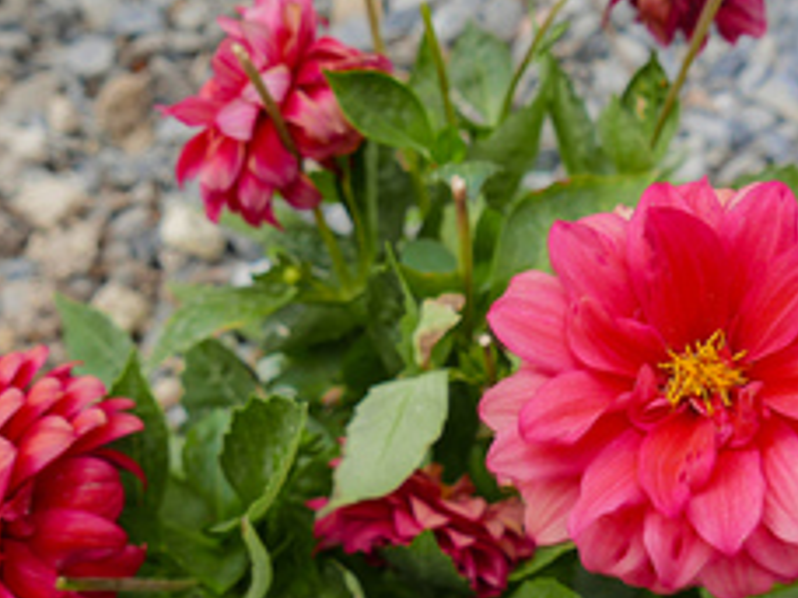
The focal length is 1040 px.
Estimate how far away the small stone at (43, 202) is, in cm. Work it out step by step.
Opposite edges: (9, 199), (86, 199)
Physical size ≈ 4.4 cm
Size in the image = 86 − 9 = 77 px
Distance = focal length × physical size ÷ size in the image = 1040 × 4.4 ÷ 77 = 59.4 cm
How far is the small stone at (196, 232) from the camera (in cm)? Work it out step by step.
Opposite edges: (159, 237), (226, 237)
Physical size ≈ 3.6 cm
Size in the image = 226 − 159 = 67 px
Distance = focal length × physical size ÷ size in the image = 1040 × 3.6 ÷ 67 = 55.9 cm
